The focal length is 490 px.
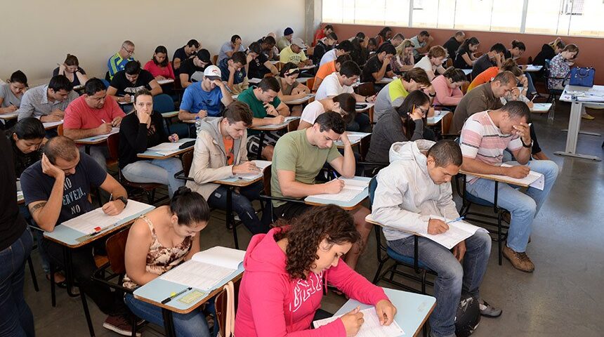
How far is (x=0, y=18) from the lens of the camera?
6664 mm

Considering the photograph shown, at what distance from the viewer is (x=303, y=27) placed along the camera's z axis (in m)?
13.7

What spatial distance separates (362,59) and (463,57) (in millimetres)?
2047

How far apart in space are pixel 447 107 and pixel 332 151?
3.40 m

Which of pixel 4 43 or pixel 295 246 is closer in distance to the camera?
pixel 295 246

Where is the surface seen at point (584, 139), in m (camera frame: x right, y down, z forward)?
(4.09, -0.42, 7.08)

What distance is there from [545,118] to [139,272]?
7.85 metres

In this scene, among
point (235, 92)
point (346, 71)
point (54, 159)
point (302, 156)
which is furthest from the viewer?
point (235, 92)

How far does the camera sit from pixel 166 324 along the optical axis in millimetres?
2273

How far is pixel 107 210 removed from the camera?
121 inches

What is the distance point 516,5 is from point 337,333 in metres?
11.0

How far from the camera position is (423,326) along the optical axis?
2219 mm

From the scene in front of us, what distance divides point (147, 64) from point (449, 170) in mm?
6498

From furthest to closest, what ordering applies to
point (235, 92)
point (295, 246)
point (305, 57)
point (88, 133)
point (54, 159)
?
point (305, 57) > point (235, 92) > point (88, 133) > point (54, 159) > point (295, 246)

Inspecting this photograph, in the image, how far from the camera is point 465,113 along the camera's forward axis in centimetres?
536

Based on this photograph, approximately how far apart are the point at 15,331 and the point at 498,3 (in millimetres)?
11522

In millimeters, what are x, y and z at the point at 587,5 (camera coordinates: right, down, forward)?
(5880, -3349, 10078)

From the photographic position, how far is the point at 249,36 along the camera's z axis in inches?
456

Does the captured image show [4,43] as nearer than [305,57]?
Yes

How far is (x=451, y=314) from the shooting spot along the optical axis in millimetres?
2820

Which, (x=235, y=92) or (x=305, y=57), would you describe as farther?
(x=305, y=57)

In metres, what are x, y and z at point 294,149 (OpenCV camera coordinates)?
(-0.05, -0.14, 3.51)

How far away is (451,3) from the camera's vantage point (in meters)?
11.8
